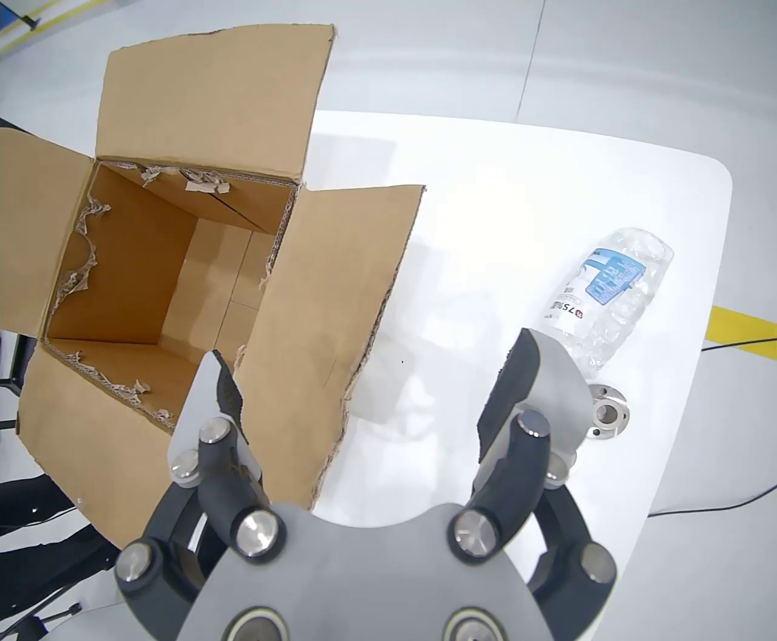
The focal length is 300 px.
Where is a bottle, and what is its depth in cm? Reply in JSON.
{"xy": [600, 303], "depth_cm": 26.5}
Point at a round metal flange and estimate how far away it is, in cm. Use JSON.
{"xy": [610, 414], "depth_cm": 29.3}
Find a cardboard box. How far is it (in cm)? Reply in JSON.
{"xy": [182, 243], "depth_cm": 45.2}
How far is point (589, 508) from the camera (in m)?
0.29
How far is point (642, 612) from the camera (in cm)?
64.8
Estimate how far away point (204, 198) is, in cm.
35.0
